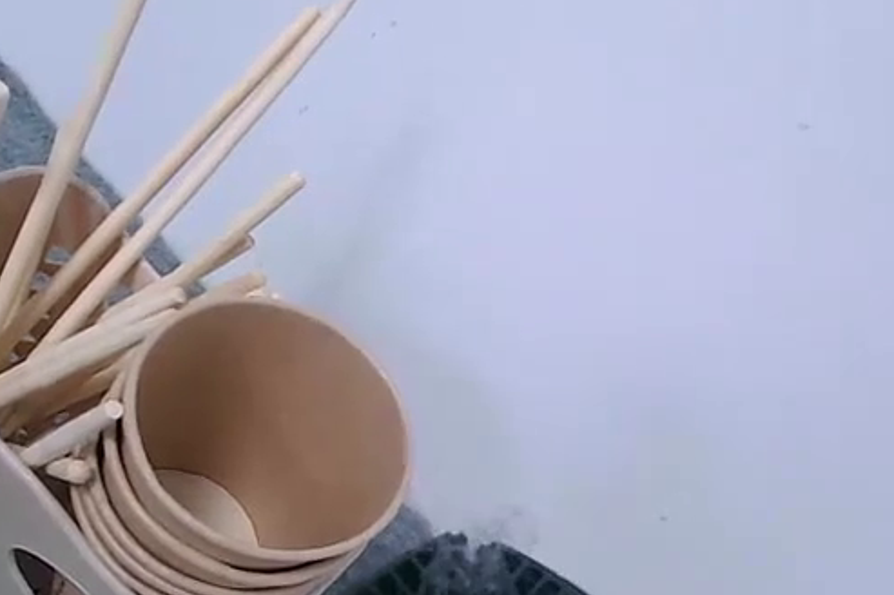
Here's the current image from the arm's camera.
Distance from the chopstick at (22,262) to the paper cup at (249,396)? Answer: 7.4 cm
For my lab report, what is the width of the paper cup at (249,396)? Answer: 7.4 cm
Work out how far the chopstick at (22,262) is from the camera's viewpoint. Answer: 23.9 cm
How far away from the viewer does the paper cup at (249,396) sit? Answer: 25.0 cm
